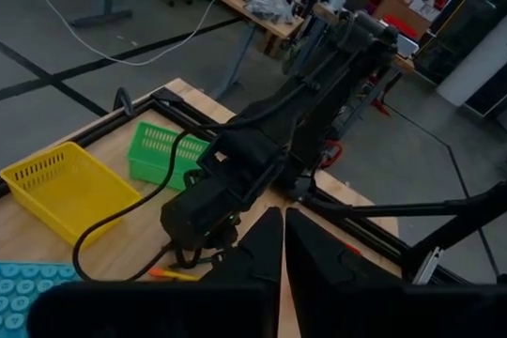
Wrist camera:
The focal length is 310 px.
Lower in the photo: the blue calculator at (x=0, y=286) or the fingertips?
the blue calculator at (x=0, y=286)

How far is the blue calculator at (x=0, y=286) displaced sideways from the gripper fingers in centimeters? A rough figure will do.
left by 30

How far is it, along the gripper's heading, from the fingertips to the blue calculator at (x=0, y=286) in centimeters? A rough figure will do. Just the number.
18

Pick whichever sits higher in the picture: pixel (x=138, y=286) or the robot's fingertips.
the robot's fingertips

